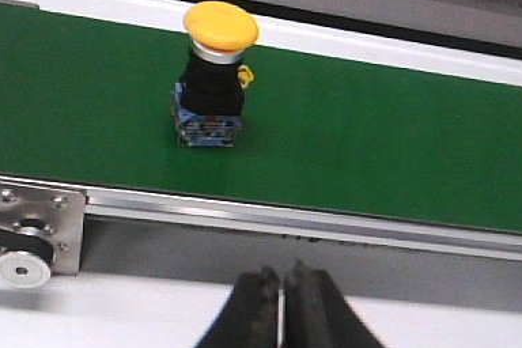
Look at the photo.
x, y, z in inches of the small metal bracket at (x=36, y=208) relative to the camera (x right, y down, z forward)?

(-4.8, 0.9, 13.2)

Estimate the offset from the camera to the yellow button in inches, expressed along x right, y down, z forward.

(-1.2, -2.7, 13.0)

